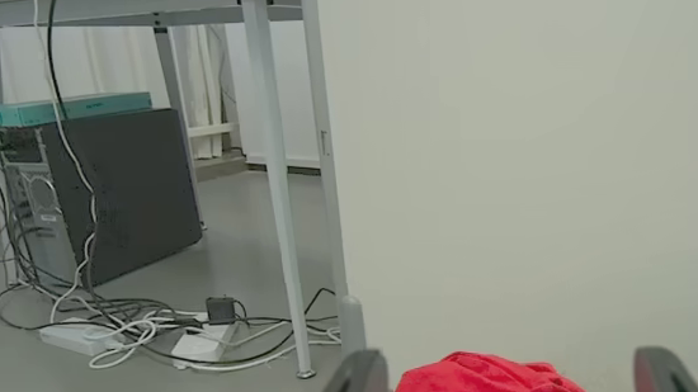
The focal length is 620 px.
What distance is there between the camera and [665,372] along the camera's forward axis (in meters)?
0.086

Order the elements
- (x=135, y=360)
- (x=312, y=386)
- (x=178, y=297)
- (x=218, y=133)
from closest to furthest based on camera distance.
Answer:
(x=312, y=386) < (x=135, y=360) < (x=178, y=297) < (x=218, y=133)

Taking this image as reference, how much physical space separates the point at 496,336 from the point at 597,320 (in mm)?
166

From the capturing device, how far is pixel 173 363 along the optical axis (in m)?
1.549

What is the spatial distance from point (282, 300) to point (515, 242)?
1111mm

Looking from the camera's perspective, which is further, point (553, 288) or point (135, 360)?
point (135, 360)

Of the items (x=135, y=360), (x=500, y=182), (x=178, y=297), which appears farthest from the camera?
(x=178, y=297)

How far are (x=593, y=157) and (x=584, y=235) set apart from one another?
10.4cm

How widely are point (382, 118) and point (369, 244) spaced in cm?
19.9

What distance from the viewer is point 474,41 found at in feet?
2.785

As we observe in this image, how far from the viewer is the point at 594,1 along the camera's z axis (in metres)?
0.748

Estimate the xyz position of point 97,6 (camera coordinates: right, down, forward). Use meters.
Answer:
(-0.473, -0.357, 1.471)

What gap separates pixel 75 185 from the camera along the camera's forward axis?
2004 mm

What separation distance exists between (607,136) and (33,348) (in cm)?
153.8

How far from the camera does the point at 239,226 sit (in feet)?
8.924

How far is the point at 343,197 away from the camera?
1.024 meters

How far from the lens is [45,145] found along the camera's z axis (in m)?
1.914

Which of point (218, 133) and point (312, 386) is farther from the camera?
point (218, 133)

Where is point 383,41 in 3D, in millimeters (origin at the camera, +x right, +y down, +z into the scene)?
(52, -209, 926)

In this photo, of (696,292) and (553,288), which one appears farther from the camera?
(553,288)

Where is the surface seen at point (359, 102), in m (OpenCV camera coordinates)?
(0.020, -0.133, 0.973)

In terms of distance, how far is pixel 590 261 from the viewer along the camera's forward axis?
2.646ft

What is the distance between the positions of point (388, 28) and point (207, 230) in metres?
1.935
